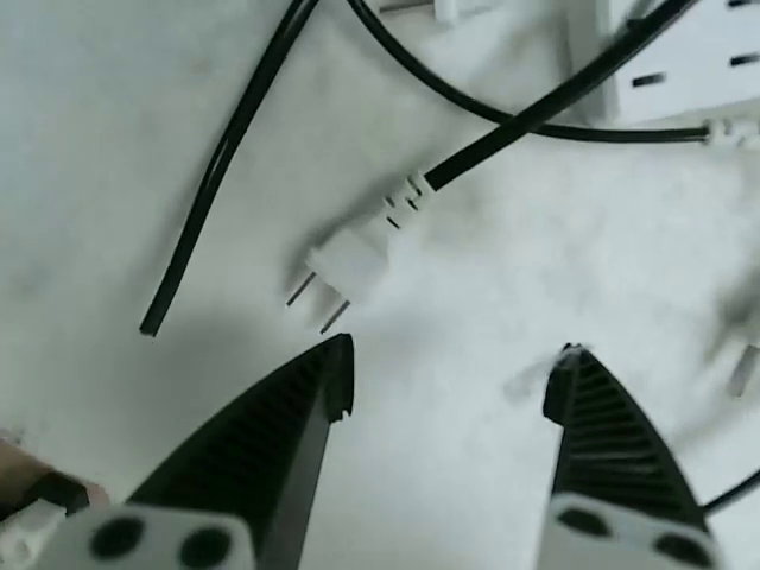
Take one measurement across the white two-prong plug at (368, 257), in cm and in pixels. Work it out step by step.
True size ≈ 1.8 cm
Endpoints: (343, 225), (383, 276)
Size in the image = √((383 − 343)² + (276 − 225)²) = 65 px
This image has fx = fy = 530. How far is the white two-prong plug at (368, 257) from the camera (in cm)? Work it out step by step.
Depth = focal length × true size / size in the image = 530 × 1.8 / 65 = 14.7 cm
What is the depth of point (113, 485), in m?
0.179
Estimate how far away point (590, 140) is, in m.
0.137
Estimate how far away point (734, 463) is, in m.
0.164
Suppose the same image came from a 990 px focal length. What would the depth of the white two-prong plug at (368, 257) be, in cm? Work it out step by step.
Depth = focal length × true size / size in the image = 990 × 1.8 / 65 = 27.4 cm
